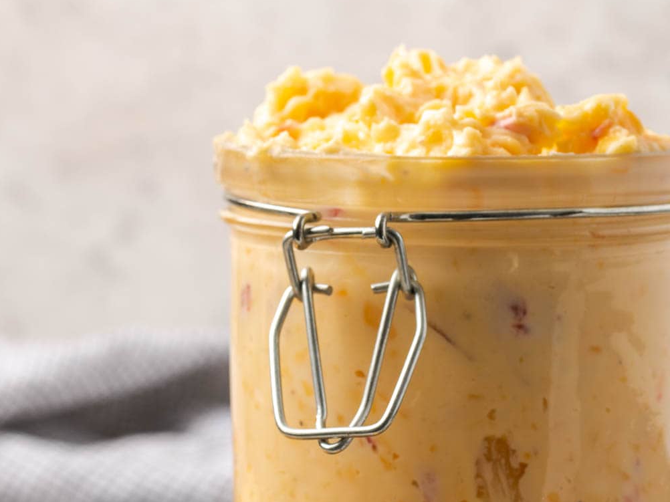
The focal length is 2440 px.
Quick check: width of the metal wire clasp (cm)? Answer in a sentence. It's about 2.9 cm across.
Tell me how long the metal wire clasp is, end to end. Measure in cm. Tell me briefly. around 4.3 cm
